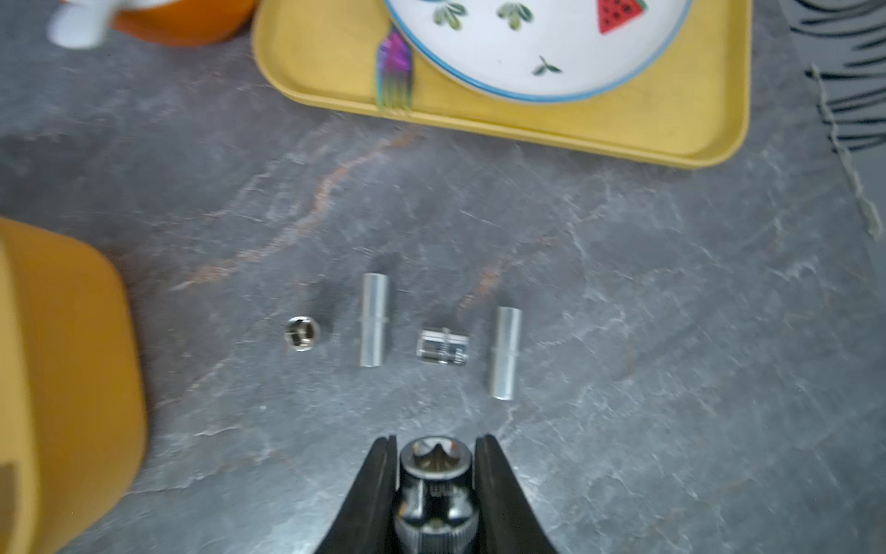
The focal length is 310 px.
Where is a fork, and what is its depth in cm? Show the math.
Position in the image: (394, 71)
Edges: (375, 67), (413, 67)
Size in pixels = 413 - 375 = 38 px
True size ≈ 2.4 cm
Distance from the camera = focal length * true size / size in pixels = 310 * 2.4 / 38 = 19.6 cm
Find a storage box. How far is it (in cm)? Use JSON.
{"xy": [71, 359], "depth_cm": 13.0}
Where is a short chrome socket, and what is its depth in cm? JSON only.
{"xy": [435, 485], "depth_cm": 6.9}
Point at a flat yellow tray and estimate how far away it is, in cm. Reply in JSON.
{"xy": [624, 135], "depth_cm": 20.1}
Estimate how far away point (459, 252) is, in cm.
19.2
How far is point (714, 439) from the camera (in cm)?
18.9
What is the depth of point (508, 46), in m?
0.195
